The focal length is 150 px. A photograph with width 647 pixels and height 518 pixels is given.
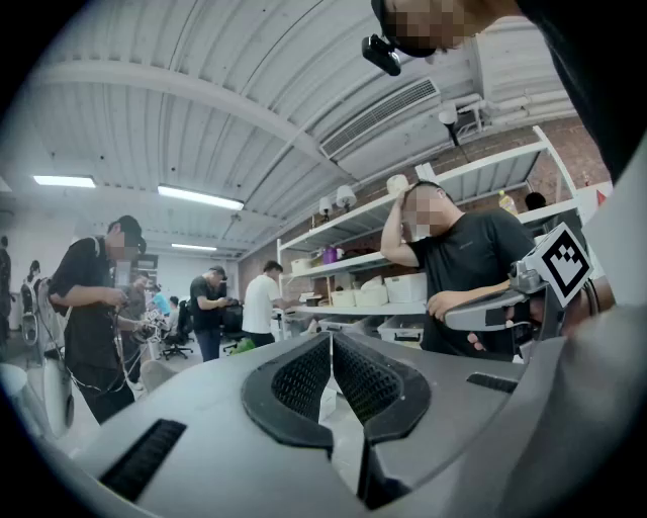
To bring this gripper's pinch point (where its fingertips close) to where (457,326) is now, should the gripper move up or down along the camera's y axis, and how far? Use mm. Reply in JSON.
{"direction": "down", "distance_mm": 23}

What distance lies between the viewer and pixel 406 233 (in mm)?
1549

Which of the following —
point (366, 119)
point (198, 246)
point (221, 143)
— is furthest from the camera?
point (198, 246)

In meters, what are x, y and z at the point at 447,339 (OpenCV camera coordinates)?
(0.420, 0.287, 0.409)

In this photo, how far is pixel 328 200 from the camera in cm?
170.0

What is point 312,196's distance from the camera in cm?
277.0

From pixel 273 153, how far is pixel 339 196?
3.600 feet

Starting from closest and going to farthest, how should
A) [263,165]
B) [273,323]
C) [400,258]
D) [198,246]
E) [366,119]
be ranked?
[400,258] → [366,119] → [263,165] → [273,323] → [198,246]

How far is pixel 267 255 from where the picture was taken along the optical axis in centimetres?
401.2

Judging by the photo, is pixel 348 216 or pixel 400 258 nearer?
pixel 400 258

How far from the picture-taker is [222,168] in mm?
1718

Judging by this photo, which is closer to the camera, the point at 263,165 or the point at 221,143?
the point at 221,143

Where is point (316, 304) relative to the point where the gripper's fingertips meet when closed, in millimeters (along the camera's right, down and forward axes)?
(-112, 465, 1522)

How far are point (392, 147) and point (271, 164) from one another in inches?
54.20

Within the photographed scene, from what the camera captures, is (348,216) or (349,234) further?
(349,234)

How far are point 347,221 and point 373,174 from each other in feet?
2.854

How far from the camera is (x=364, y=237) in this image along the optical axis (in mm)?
1930

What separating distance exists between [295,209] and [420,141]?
2564 millimetres

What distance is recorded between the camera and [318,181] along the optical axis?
2.371 metres

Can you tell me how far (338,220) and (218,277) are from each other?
1.548 m

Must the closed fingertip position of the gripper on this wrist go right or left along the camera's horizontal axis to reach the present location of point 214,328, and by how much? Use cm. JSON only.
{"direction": "left", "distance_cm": 123.7}

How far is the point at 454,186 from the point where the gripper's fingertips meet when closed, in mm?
1394

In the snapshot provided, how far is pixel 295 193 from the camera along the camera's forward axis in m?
2.620

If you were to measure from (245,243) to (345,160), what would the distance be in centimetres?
438.4

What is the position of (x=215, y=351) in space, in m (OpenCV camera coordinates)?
(-1.211, 1.038, 1.294)

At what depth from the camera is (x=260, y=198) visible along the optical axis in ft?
8.589

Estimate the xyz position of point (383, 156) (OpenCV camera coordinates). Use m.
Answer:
(0.650, -1.146, 1.489)
